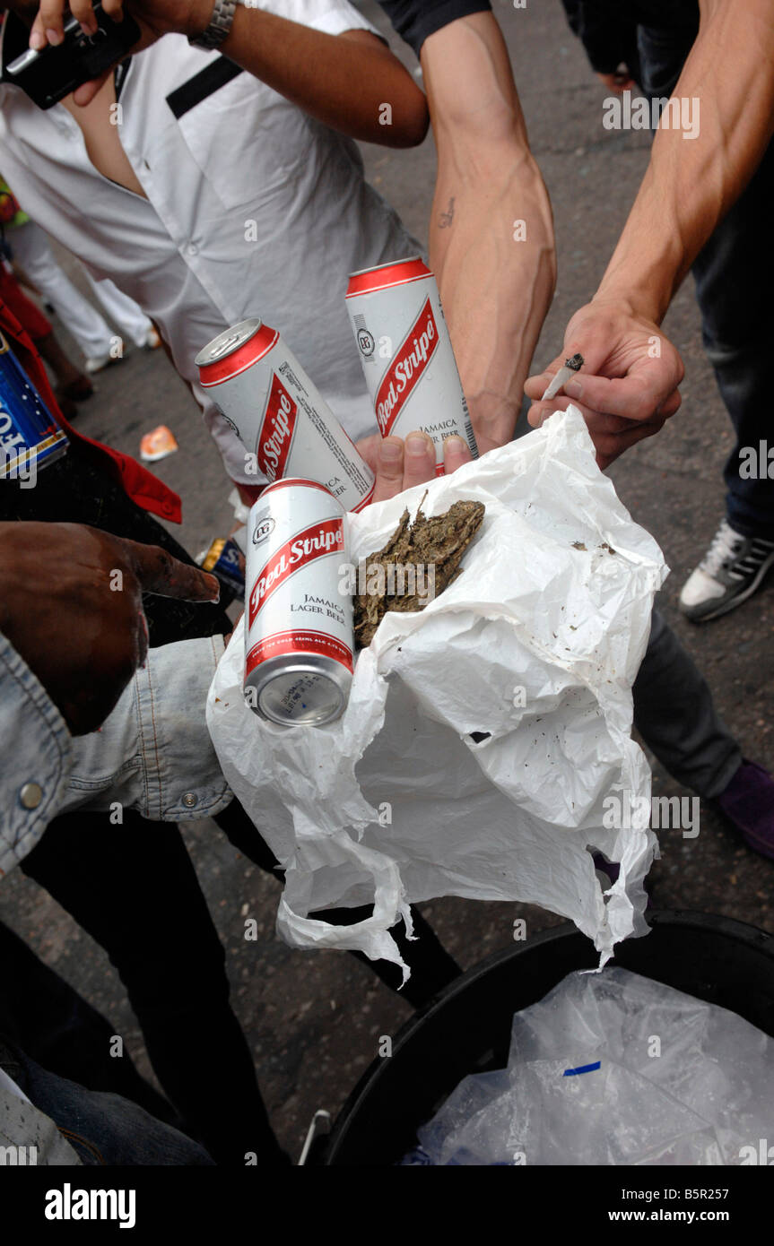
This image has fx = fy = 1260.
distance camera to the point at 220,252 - 110 centimeters
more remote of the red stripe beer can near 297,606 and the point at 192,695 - the point at 192,695
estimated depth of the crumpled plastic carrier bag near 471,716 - 81 centimeters
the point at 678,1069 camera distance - 97 centimeters
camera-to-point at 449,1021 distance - 101 centimeters
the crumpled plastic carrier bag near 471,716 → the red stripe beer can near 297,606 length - 13 centimeters
